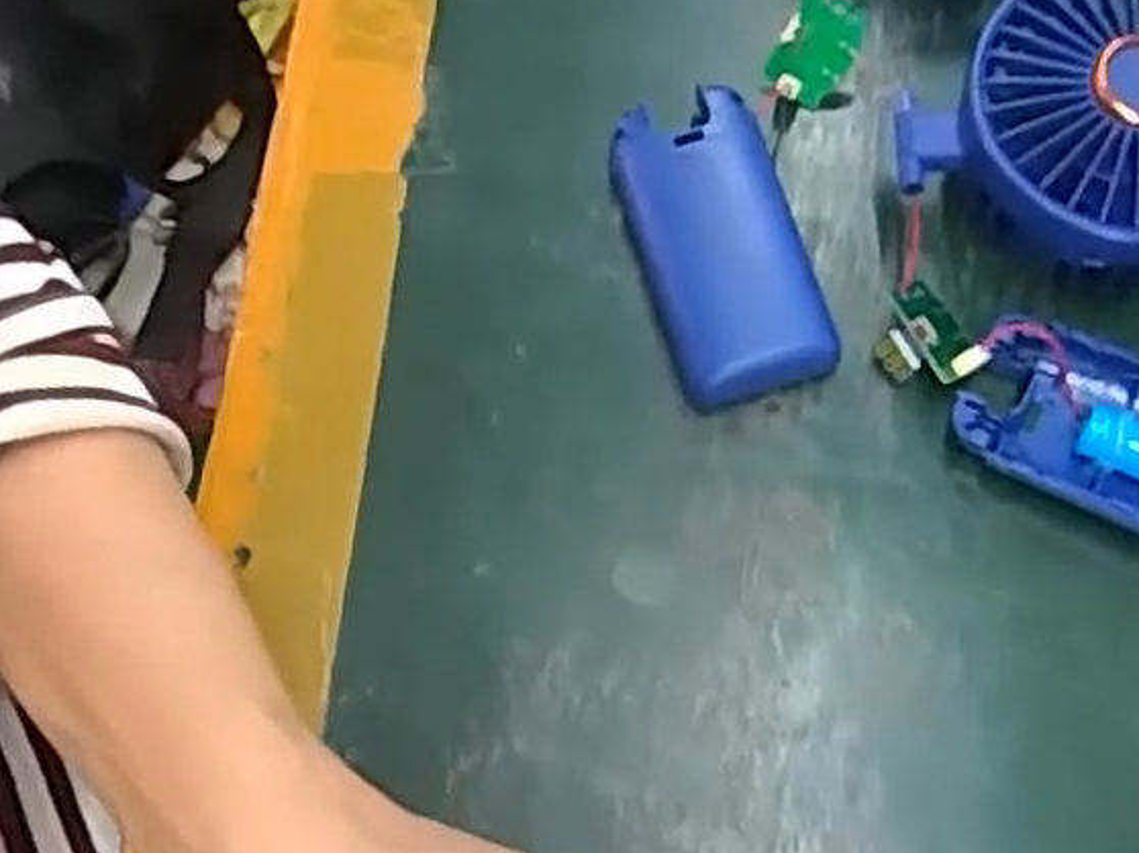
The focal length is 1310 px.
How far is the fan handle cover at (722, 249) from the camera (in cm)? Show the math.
Opposite edges: (642, 109), (748, 403)
Physical size ≈ 8.8 cm
Size in pixels = √((748 − 642)² + (403 − 109)²) = 313 px
Depth = focal length × physical size ÷ size in pixels = 1310 × 8.8 ÷ 313 = 36.8 cm
